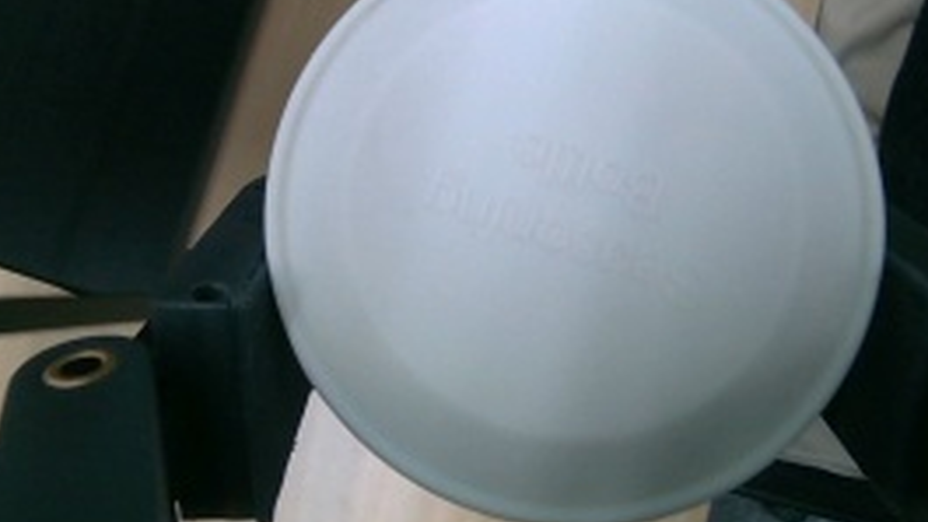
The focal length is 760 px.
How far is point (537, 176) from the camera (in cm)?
8.2
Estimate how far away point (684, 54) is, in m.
0.08
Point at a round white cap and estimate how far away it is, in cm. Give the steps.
Position in the image: (576, 218)
Edges: (267, 224), (884, 224)
Span in the image = 884 - 267 = 617 px
Physical span: about 6.4 cm
Depth = focal length * physical span / span in the image = 760 * 6.4 / 617 = 7.9 cm
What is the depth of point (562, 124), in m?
0.08
